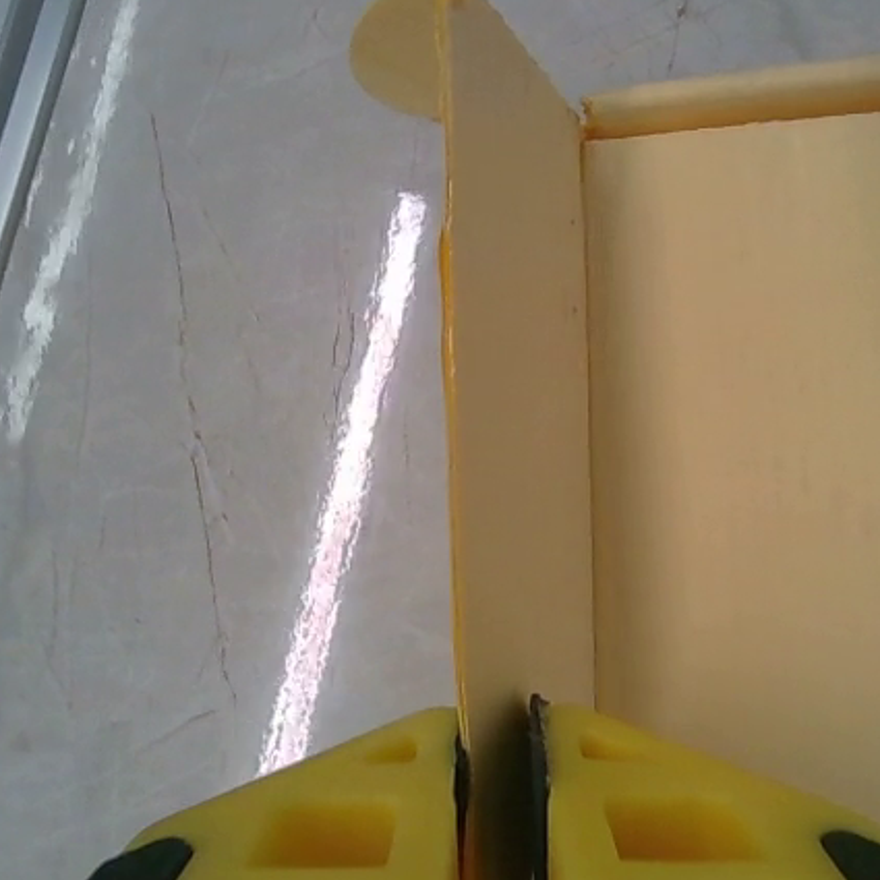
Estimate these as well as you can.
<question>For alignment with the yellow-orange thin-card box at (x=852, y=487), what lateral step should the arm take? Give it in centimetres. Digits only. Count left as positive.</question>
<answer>-6.0</answer>
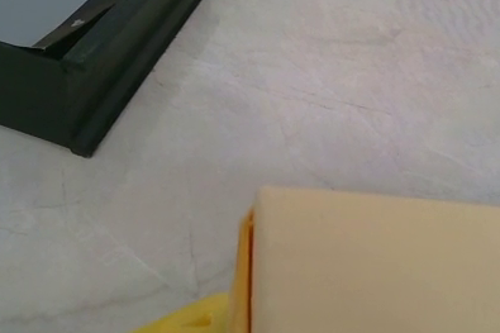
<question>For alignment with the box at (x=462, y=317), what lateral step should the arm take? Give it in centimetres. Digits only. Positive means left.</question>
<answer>-2.5</answer>
